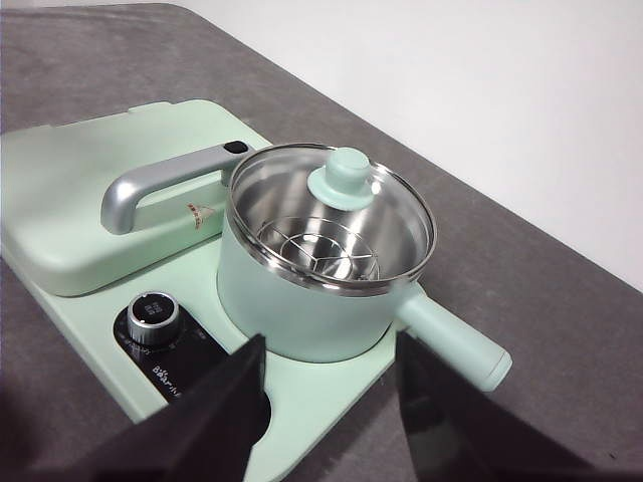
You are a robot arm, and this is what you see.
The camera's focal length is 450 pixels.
Operator: Need the lid at column 329, row 218's length. Give it in cm. Leave out the unit.
Robot: 15.4
Operator: Estimate depth: the lid at column 329, row 218. Give it in cm. Leave out the unit.
Robot: 39.0
